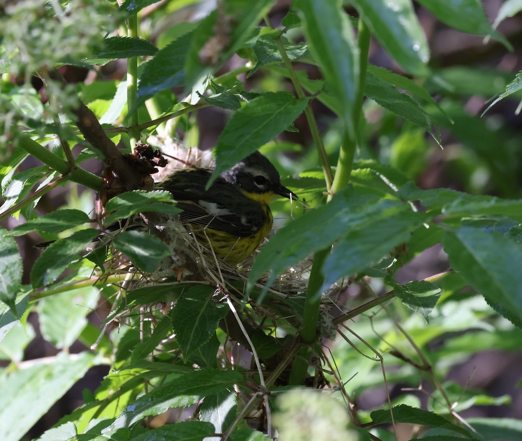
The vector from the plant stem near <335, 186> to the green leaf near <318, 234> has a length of 62 millimetres.
